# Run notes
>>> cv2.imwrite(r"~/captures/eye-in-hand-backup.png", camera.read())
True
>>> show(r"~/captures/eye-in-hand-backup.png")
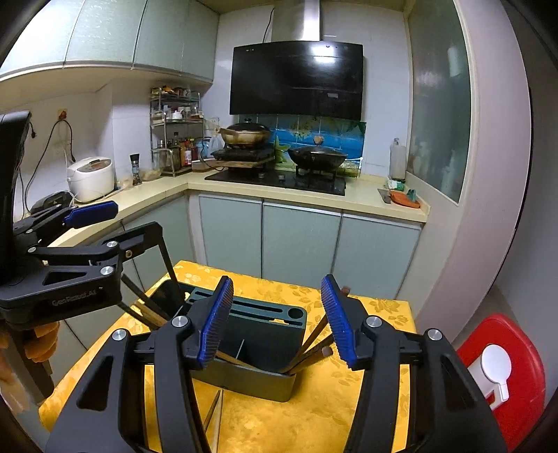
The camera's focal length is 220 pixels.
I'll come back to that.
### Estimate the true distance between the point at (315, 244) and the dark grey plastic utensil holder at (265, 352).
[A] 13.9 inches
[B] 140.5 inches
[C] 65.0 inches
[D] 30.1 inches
[D]

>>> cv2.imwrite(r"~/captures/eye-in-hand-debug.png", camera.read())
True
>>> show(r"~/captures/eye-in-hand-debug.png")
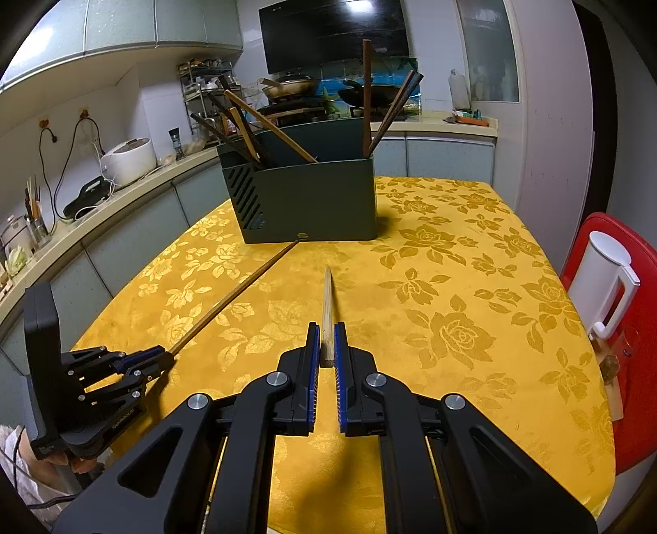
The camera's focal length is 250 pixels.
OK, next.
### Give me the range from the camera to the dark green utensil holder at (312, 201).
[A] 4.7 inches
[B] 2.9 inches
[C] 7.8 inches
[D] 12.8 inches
[D]

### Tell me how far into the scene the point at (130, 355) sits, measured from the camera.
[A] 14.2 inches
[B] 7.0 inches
[B]

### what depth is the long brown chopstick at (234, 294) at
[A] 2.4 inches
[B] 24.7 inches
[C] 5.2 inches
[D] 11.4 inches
[D]

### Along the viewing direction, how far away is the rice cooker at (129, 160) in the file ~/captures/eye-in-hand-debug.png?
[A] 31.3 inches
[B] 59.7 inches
[A]

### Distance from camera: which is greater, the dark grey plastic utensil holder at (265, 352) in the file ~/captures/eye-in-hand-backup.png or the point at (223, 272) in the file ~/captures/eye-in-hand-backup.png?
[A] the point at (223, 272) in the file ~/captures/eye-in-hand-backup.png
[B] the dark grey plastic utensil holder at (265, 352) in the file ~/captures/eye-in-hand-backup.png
[A]

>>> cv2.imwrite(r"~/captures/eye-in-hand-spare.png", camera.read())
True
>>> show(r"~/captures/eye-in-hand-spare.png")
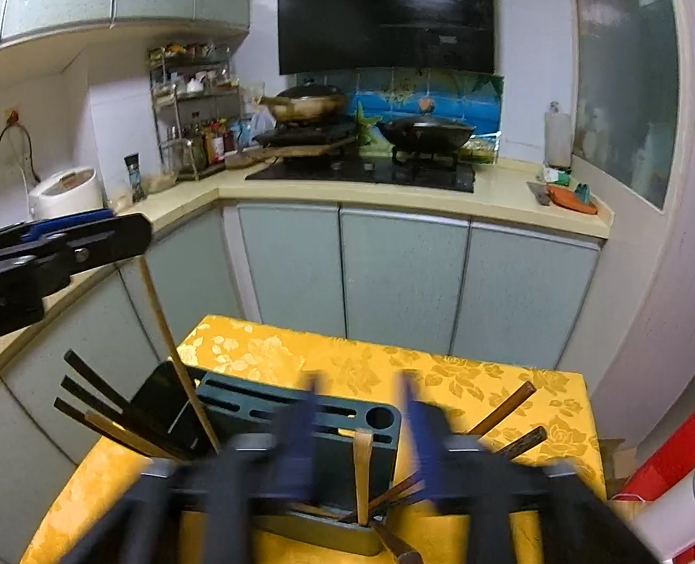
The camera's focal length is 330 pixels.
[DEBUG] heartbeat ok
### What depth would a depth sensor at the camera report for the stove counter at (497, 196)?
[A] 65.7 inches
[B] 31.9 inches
[B]

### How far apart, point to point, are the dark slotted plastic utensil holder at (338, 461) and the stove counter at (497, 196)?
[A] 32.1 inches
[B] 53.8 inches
[A]

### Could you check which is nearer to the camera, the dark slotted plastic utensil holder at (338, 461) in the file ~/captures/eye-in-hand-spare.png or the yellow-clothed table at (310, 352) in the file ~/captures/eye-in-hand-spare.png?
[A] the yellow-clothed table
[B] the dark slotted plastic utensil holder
[B]

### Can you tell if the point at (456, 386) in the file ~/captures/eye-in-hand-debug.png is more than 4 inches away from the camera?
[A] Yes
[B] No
[A]

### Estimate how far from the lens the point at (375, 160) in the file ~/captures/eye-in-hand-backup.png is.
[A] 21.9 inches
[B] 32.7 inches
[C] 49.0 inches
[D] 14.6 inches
[C]

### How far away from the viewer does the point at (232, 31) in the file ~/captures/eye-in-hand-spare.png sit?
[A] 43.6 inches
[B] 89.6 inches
[A]

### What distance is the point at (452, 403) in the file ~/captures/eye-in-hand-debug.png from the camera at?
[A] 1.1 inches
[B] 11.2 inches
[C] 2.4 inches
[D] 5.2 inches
[C]

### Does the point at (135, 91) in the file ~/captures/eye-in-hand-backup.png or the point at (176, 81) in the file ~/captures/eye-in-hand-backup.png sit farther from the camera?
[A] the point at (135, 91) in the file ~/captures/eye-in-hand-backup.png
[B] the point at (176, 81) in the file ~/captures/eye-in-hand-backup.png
[B]

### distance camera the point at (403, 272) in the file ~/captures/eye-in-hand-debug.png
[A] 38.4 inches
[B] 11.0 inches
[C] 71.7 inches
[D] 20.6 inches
[B]

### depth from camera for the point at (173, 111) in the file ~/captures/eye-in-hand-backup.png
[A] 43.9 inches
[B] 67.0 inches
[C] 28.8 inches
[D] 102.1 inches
[A]

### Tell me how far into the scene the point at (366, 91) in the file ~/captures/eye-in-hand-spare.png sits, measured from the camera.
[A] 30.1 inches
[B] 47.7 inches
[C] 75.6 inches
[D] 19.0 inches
[B]

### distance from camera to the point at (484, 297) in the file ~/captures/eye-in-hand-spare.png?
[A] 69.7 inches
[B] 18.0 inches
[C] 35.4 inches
[C]

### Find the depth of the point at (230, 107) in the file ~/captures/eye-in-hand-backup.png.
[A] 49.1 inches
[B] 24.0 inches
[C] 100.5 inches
[A]

